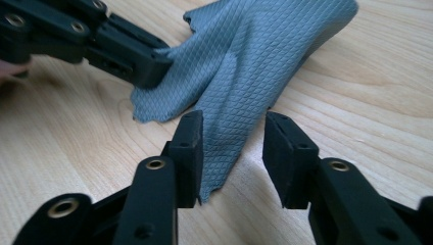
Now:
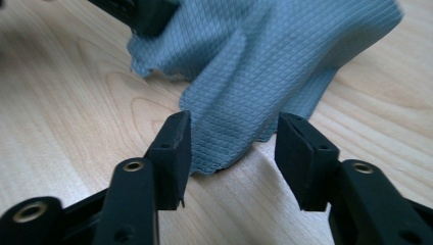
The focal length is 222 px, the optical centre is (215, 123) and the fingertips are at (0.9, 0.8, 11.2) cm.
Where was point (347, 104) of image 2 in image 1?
[311, 87]
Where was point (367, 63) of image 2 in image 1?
[331, 49]
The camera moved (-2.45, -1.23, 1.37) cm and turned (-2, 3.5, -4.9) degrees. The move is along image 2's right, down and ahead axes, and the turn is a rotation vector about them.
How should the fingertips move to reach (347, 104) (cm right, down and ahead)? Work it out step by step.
Same point in image 1: (311, 87)
Lens distortion: small
With the camera's turn undone = (311, 87) rotated by (2, -3.5, 4.9) degrees = (299, 88)
Shift in x = 299 - 347 = -48 px
Pixels from centre = 299 - 215 = 84 px
Depth = (focal length * move right - pixels from centre * move ahead) / shift = (222 * (-2.45) - 84 * 1.37) / (-48) = (-543.9 - 115.08) / (-48) = -658.98 / (-48) = 13.7 cm
Right of the camera = (x - centre x) * depth / focal length = (347 - 215) * 13.7 / 222 = 8.1 cm
Down from the camera = (y - centre y) * depth / focal length = (104 - 123) * 13.7 / 222 = -1.2 cm
Offset = (right, down, depth) - fingertips = (8.1, -1.2, 13.7) - (0.9, 0.8, 11.2) = (7.2, -2.0, 2.5) cm
Between the fingers? no
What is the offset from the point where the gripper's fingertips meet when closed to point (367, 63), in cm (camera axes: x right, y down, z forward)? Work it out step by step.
Same point in image 1: (331, 49)
Lens distortion: small
With the camera's turn undone = (331, 49) rotated by (2, -3.5, 4.9) degrees = (321, 52)
Shift in x = 321 - 367 = -46 px
Pixels from centre = 321 - 215 = 106 px
Depth = (focal length * move right - pixels from centre * move ahead) / shift = (222 * (-2.45) - 106 * 1.37) / (-46) = (-543.9 - 145.22) / (-46) = -689.12 / (-46) = 15.0 cm
Right of the camera = (x - centre x) * depth / focal length = (367 - 215) * 15.0 / 222 = 10.3 cm
Down from the camera = (y - centre y) * depth / focal length = (63 - 123) * 15.0 / 222 = -4.1 cm
Offset = (right, down, depth) - fingertips = (10.3, -4.1, 15.0) - (0.9, 0.8, 11.2) = (9.4, -4.9, 3.8) cm
Between the fingers? no
